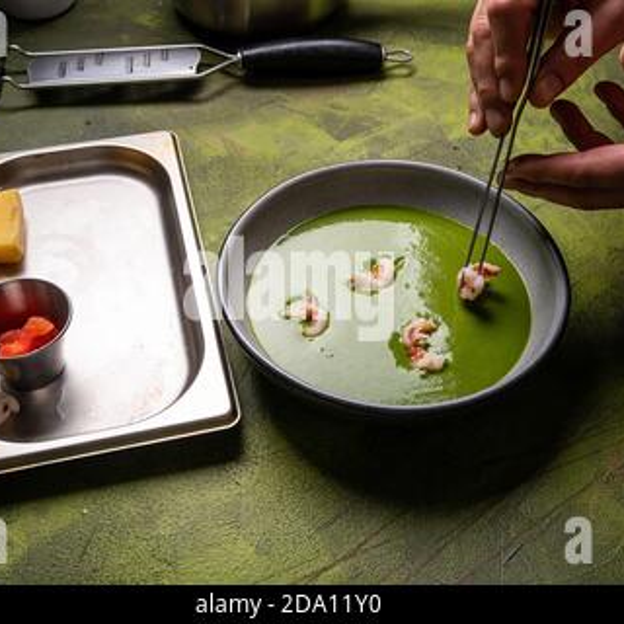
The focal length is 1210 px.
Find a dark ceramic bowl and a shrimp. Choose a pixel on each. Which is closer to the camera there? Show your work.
Dark ceramic bowl: at (394, 192), depth ≈ 75.2 cm
Shrimp: at (422, 346), depth ≈ 68.3 cm
Compare the depths: 68.3 < 75.2
Closer: shrimp
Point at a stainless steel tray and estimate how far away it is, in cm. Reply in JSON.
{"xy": [114, 301], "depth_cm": 72.6}
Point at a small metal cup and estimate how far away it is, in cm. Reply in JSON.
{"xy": [14, 316], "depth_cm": 69.0}
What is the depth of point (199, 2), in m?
0.886
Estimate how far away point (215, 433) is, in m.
0.662
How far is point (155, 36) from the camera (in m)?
0.920
